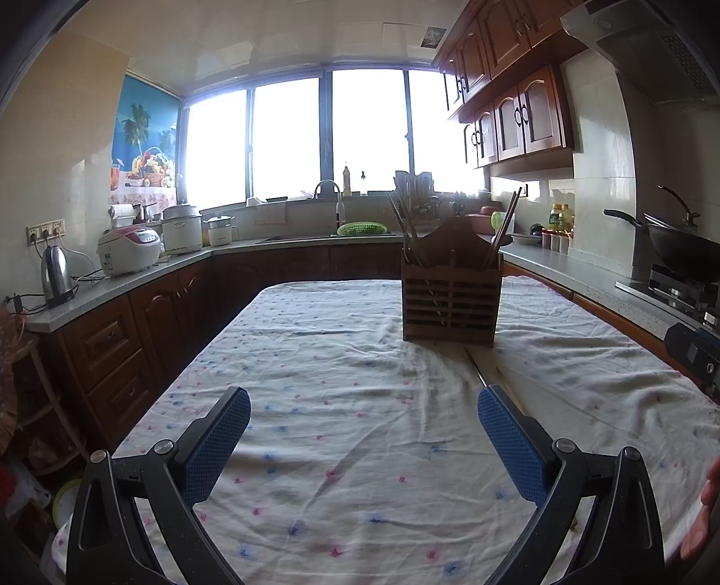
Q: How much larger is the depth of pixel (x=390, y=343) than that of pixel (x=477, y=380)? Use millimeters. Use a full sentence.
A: Along the viewing axis, pixel (x=390, y=343) lies beyond pixel (x=477, y=380) by 106 millimeters.
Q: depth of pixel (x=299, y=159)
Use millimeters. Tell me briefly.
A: The depth of pixel (x=299, y=159) is 1929 millimeters.
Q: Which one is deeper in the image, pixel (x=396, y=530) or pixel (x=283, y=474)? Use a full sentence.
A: Seen from the camera, of pixel (x=283, y=474) and pixel (x=396, y=530) the further one is pixel (x=283, y=474).
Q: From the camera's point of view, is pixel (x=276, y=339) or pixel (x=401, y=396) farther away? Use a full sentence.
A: Depth comparison of pixel (x=401, y=396) and pixel (x=276, y=339): the farther is pixel (x=276, y=339).
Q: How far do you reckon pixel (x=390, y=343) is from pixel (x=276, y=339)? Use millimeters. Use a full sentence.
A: The actual distance between pixel (x=390, y=343) and pixel (x=276, y=339) is close to 180 millimeters.
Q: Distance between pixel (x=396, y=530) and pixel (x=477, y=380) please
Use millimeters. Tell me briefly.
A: As the crow flies, pixel (x=396, y=530) to pixel (x=477, y=380) is 210 millimeters.
